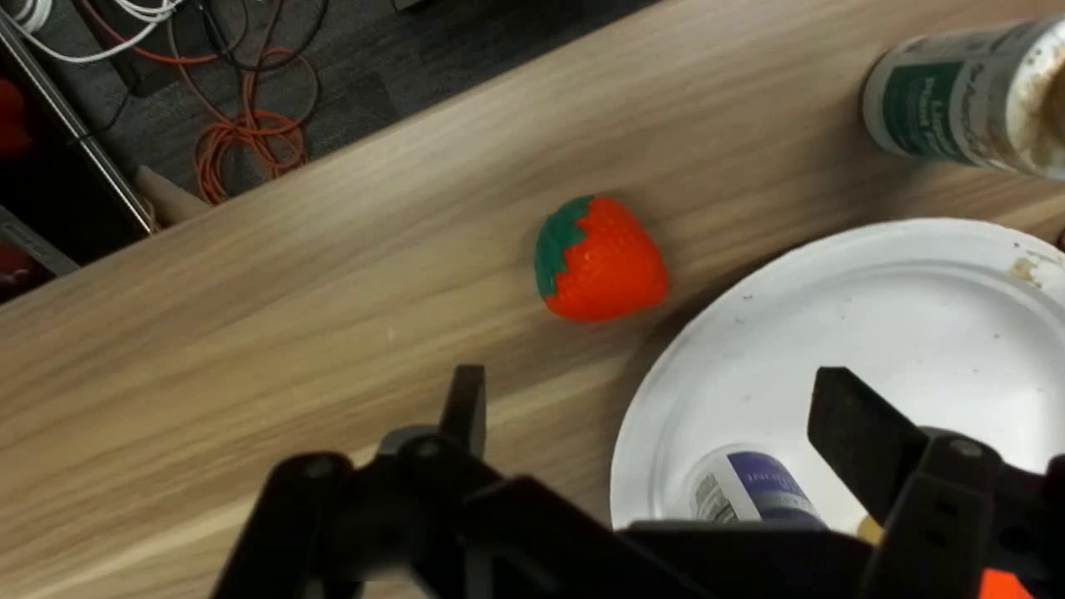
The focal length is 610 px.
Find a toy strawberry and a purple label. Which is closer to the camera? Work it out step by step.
Toy strawberry: pixel (607, 263), depth ≈ 20.4 cm
Purple label: pixel (752, 486), depth ≈ 23.8 cm
Compare the depths: 20.4 < 23.8
Closer to the camera: toy strawberry
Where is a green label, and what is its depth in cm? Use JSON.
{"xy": [928, 104], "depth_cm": 18.7}
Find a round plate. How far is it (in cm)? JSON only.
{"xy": [733, 349], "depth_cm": 24.5}
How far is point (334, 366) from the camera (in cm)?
26.1
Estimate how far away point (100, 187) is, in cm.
121.3
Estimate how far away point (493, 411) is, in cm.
26.6
